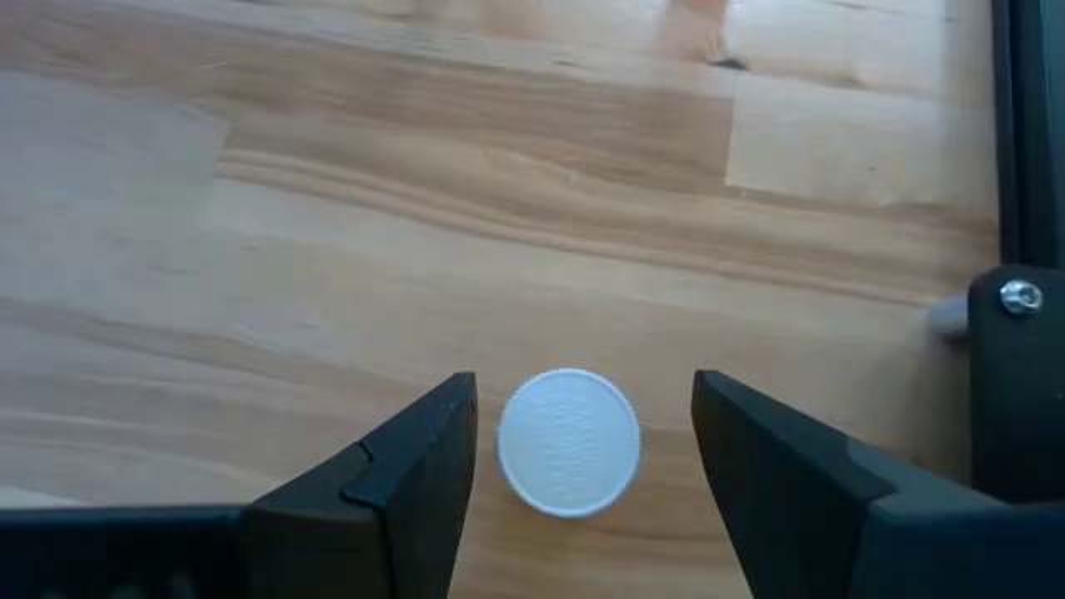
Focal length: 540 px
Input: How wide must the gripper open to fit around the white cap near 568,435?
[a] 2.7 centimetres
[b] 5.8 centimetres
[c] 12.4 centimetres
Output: [a] 2.7 centimetres
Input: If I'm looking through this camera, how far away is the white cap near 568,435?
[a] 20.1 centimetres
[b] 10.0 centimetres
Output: [b] 10.0 centimetres
